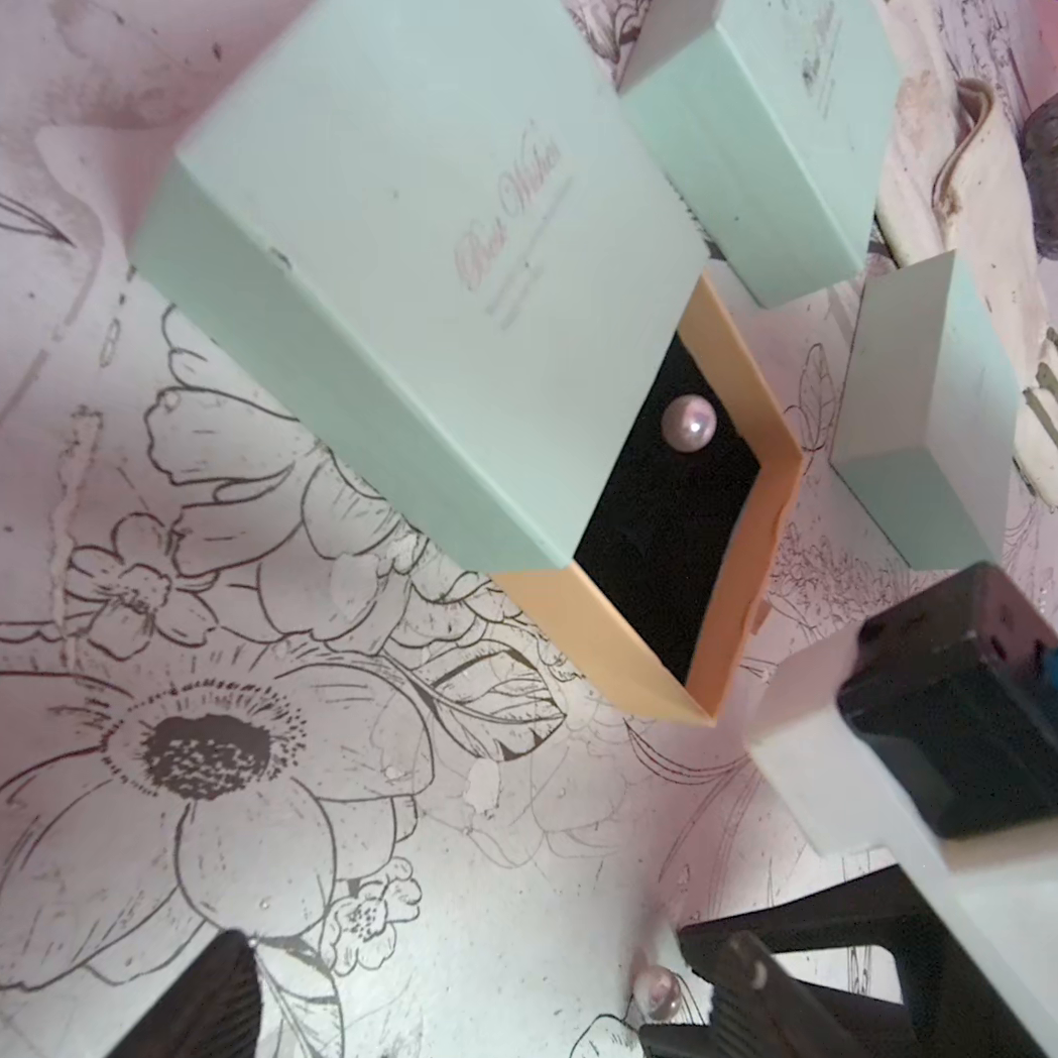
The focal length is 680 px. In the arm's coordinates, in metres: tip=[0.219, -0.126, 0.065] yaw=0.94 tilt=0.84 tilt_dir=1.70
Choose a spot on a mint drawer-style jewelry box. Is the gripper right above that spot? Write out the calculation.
Mint drawer-style jewelry box: at (424, 274)
Going straight down, the gripper lands at: (311, 866)
Offset right in the picture ≈ 0.002 m
Offset up in the picture ≈ 0.103 m
Picture right, in the arm's axes = (cos(yaw), sin(yaw)) = (cos(0.94), sin(0.94)) = (0.590, 0.808)
Picture up, in the arm's axes = (-sin(yaw), cos(yaw)) = (-0.808, 0.590)
Move = offset right × picture right + offset up × picture up = 0.002 × (0.590, 0.808) + 0.103 × (-0.808, 0.590) = (-0.082, 0.062) m
Goal = tip + move = (0.219, -0.126) + (-0.082, 0.062) = (0.137, -0.064) m
Distance to move = √((-0.082)² + 0.062²) = 0.103 m
Lined up (within 0.02 m)? 0.103 ≥ 0.02, so no
